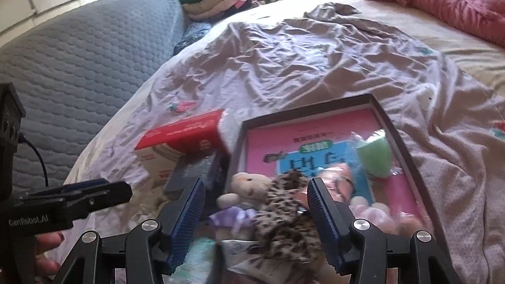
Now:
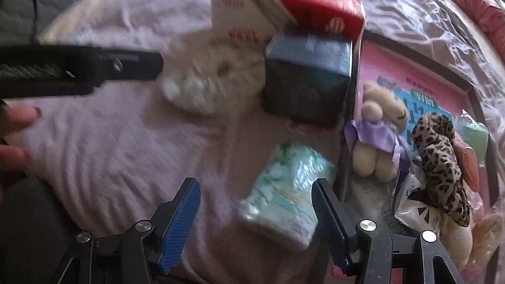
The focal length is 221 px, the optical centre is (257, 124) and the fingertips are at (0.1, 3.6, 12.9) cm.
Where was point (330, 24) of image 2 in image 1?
[201, 145]
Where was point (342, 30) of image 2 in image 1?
[210, 144]
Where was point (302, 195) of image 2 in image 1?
[191, 267]
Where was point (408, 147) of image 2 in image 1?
[255, 214]
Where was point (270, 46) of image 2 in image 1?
[167, 183]
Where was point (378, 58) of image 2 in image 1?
[264, 138]
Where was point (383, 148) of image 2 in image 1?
[228, 225]
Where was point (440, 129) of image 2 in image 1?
[288, 184]
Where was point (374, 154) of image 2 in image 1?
[226, 230]
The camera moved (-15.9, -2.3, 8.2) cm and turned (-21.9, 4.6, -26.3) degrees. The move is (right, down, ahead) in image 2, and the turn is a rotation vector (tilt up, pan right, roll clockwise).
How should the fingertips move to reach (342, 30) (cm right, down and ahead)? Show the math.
Same point in image 1: (210, 144)
Lens distortion: too large to triangulate
Depth ≈ 20.3 cm
Right of the camera ≈ 8.8 cm
Down from the camera ≈ -9.8 cm
Offset = (right, down, depth) − fingertips = (8.8, -9.8, 20.3) − (0.1, 3.6, 12.9) = (8.7, -13.4, 7.4) cm
Between the fingers? no
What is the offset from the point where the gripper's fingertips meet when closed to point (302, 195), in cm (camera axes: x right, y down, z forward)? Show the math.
Same point in image 1: (191, 267)
Lens distortion: too large to triangulate
Depth ≈ 13.9 cm
Right of the camera ≈ 3.0 cm
Down from the camera ≈ 4.7 cm
Offset = (right, down, depth) − fingertips = (3.0, 4.7, 13.9) − (0.1, 3.6, 12.9) = (2.9, 1.1, 1.0) cm
Between the fingers? maybe
